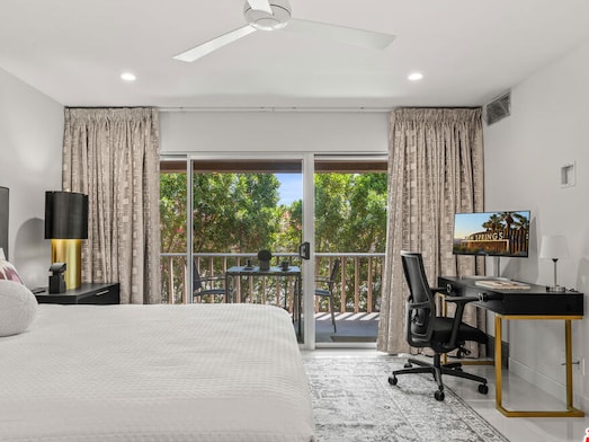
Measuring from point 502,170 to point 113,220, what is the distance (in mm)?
3908

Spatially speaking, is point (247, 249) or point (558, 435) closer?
point (558, 435)

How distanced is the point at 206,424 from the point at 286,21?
5.88 feet

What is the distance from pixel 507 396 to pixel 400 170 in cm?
227

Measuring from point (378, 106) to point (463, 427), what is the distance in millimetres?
3087

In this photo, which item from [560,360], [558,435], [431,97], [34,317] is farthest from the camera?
[431,97]

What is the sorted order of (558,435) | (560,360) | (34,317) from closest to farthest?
(34,317) < (558,435) < (560,360)

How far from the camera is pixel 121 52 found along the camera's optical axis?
3127mm

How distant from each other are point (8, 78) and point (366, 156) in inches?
134

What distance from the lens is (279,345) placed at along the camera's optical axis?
6.18 feet

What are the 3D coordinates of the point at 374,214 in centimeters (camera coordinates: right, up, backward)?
(91, 7, -505)

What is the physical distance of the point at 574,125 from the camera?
325 cm

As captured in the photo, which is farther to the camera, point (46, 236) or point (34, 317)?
point (46, 236)

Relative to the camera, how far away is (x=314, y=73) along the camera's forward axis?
364cm

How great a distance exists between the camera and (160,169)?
4702 millimetres

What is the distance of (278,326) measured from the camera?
2.30m

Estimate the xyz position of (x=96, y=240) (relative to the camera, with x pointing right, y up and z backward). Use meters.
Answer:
(-2.05, -0.20, -4.42)

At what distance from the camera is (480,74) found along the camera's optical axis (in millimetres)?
3713

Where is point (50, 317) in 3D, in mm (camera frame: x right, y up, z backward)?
(-1415, -557, -2462)

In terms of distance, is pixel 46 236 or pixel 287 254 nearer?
pixel 46 236

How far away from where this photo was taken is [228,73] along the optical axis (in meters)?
3.60

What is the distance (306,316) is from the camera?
4725 mm

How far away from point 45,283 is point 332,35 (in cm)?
357
